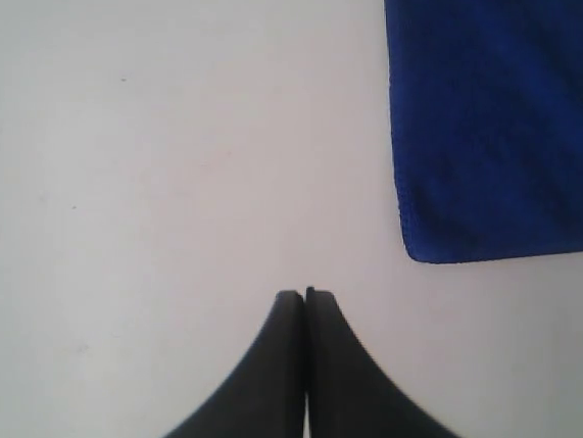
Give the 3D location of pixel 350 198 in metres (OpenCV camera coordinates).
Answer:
(0.035, -0.012, 0.293)

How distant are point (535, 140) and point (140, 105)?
0.228 m

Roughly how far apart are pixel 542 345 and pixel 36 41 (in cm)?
33.9

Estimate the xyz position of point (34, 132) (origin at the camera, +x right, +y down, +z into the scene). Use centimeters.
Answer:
(-14.2, -4.8, 27.9)

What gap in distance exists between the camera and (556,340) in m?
0.306

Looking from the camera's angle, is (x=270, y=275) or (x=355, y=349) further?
(x=270, y=275)

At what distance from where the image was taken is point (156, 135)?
28.4cm

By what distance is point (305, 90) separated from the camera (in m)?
0.288

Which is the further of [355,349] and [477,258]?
[477,258]

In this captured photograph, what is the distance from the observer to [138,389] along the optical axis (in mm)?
291

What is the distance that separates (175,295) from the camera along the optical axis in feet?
0.950

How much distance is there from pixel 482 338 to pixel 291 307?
234 mm

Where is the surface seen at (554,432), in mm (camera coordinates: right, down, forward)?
(158, 127, 309)

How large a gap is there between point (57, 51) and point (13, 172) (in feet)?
0.232

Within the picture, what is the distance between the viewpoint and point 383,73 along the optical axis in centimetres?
29.0

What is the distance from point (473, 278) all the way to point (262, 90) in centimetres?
16.6

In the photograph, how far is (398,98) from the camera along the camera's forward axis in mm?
288

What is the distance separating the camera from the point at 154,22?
27.9 centimetres

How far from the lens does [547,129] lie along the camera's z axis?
0.291 m

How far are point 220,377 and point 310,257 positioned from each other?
0.085 meters
